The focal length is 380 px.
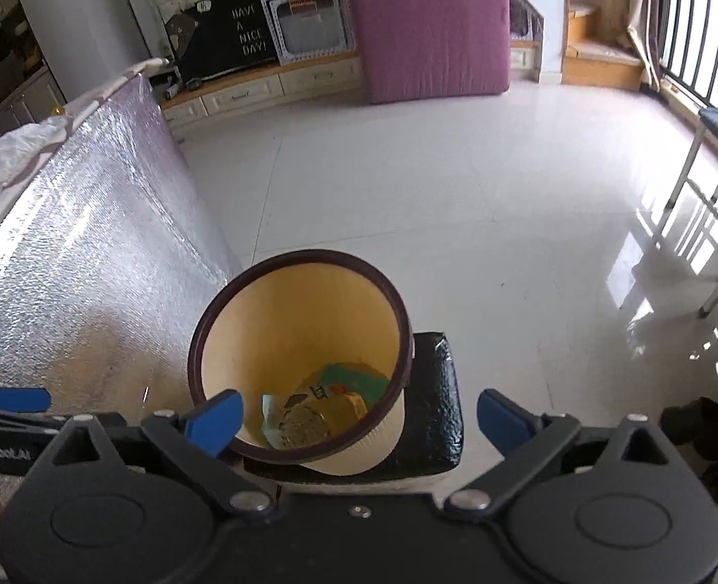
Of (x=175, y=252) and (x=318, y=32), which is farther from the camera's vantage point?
(x=318, y=32)

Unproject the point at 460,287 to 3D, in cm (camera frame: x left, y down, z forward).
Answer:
(-27.9, -1.2, 101.3)

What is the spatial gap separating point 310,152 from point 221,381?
134.6cm

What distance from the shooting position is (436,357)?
2.108ft

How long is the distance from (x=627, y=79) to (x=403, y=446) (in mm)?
2435

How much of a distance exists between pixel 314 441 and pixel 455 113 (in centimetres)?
164.7

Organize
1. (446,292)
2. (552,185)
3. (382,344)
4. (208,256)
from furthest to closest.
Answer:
(552,185), (446,292), (208,256), (382,344)

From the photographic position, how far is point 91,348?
33.9 centimetres

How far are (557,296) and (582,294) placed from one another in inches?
3.24

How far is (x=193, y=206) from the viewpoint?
0.608m

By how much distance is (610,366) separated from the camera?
78.7cm

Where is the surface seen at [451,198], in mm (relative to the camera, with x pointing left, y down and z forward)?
(-315, -320, 1233)

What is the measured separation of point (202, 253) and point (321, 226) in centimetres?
68.4

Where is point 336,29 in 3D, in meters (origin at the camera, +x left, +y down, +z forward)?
(0.117, -1.338, 1.577)

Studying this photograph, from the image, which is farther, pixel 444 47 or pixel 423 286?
pixel 444 47

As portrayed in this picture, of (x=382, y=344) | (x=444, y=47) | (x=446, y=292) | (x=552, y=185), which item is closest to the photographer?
(x=382, y=344)

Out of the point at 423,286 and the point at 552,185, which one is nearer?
the point at 423,286

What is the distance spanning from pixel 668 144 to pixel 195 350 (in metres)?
2.113

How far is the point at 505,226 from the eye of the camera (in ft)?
3.675

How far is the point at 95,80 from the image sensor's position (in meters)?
1.616

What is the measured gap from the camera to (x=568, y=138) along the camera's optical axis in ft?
4.514

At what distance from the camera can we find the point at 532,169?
4.173ft

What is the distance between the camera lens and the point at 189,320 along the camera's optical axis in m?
0.534
